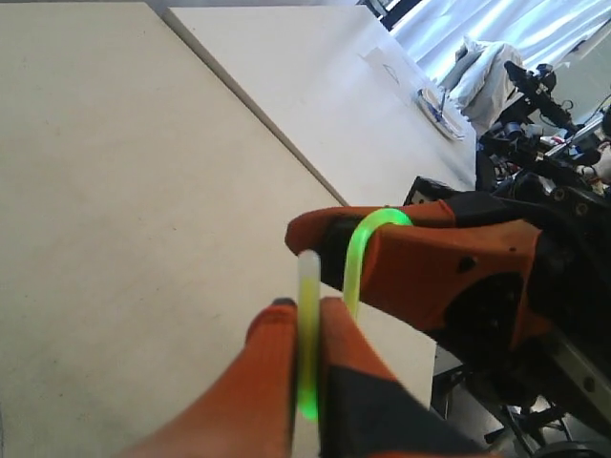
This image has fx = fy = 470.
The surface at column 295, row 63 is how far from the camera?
Looks like 90.1 centimetres.

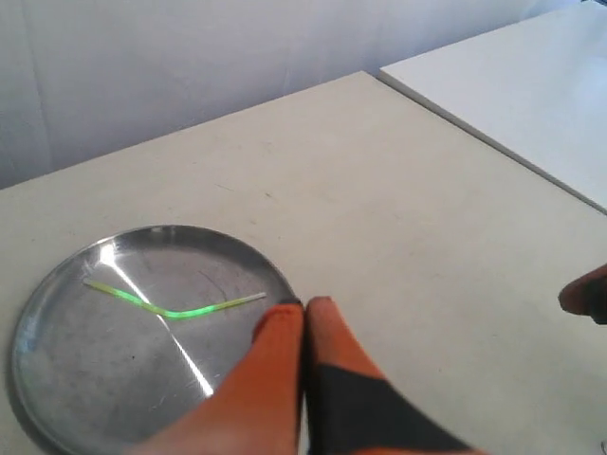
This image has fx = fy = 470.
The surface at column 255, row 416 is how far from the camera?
Looks like 6.7 centimetres.

